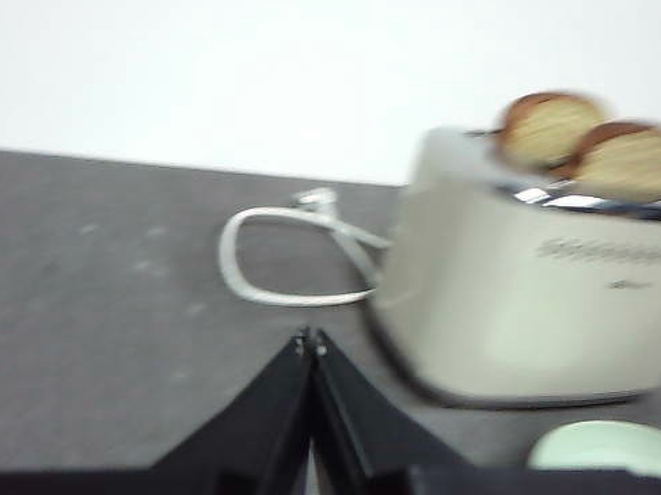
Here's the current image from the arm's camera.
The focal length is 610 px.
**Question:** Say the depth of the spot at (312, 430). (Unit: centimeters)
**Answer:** 11.7cm

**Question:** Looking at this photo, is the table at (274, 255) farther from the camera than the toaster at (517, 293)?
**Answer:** yes

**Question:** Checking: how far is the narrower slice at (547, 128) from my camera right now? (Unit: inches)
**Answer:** 19.4in

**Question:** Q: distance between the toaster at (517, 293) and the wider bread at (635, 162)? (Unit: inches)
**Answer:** 4.9in

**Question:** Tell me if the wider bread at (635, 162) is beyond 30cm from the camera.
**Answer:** yes

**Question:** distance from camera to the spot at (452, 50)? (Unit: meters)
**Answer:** 0.866m

